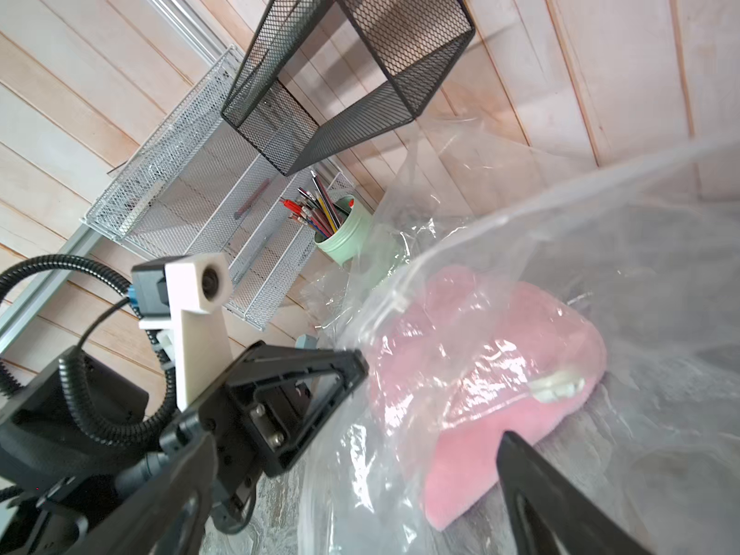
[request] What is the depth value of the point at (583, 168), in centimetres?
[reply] 39.7 centimetres
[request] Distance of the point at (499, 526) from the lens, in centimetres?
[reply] 28.8 centimetres
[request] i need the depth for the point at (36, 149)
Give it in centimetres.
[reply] 47.2 centimetres
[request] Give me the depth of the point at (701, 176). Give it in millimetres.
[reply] 322 millimetres
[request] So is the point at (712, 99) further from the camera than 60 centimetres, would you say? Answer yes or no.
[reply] no
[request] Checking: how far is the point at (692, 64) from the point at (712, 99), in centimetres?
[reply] 3.6 centimetres
